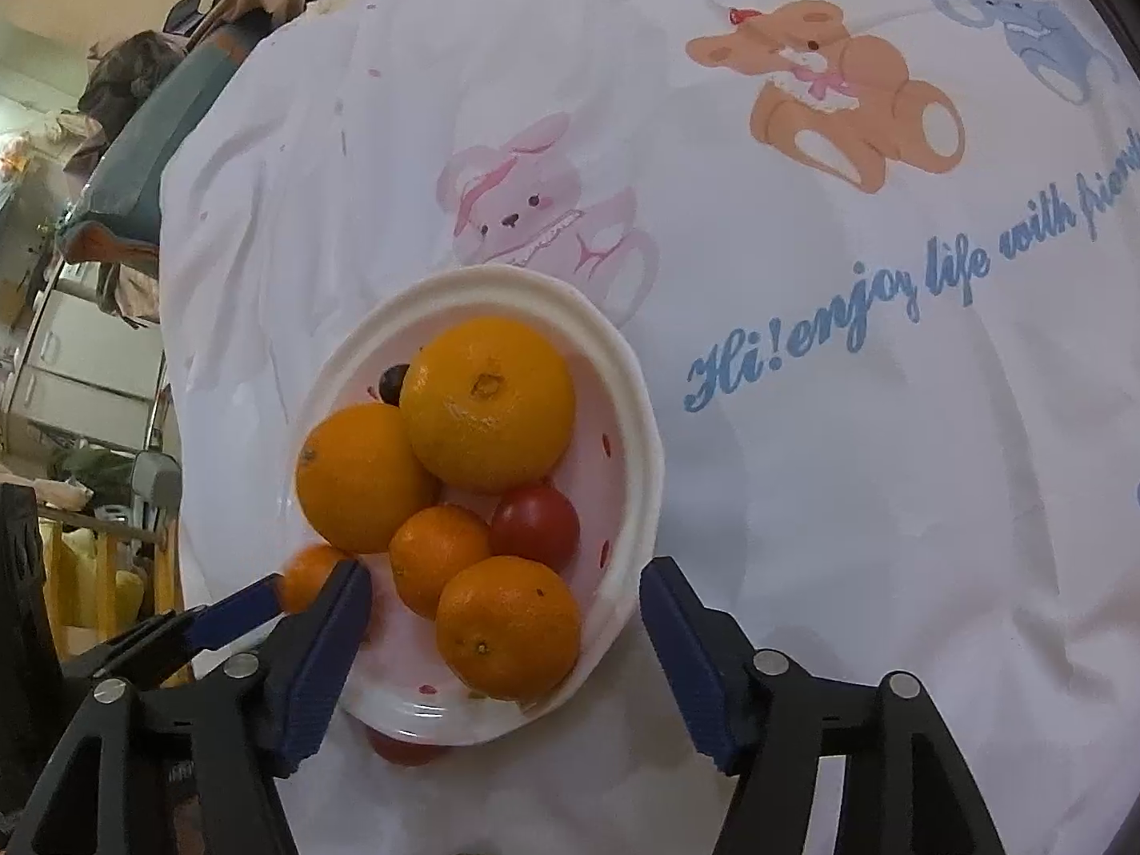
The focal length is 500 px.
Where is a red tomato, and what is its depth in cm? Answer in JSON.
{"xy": [535, 520], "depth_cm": 15.8}
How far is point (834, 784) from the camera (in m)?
0.091
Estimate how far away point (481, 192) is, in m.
0.238
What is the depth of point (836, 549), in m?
0.113
